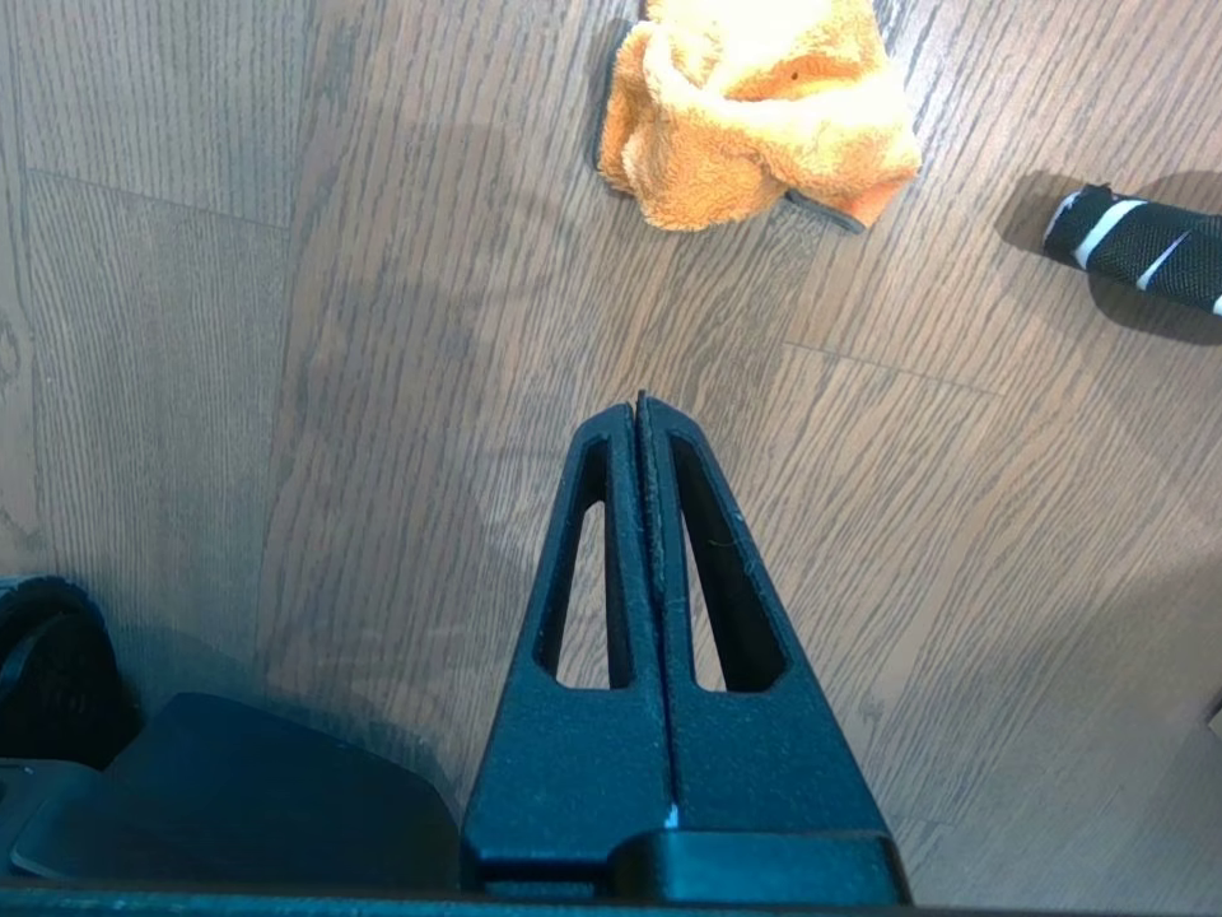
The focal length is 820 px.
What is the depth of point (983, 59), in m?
0.36
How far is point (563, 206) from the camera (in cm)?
39.8
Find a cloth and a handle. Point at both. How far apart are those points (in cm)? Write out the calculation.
Cloth: at (756, 116), depth ≈ 30.5 cm
Handle: at (1152, 247), depth ≈ 31.5 cm
Gap in the image plane ≈ 16.3 cm
Depth gap = 31.5 - 30.5 = 1.0 cm
Distance = √(gap in the image plane² + depth gap²) = √(16.3² + 1.0²) = 16.3 cm
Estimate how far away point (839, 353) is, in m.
0.42
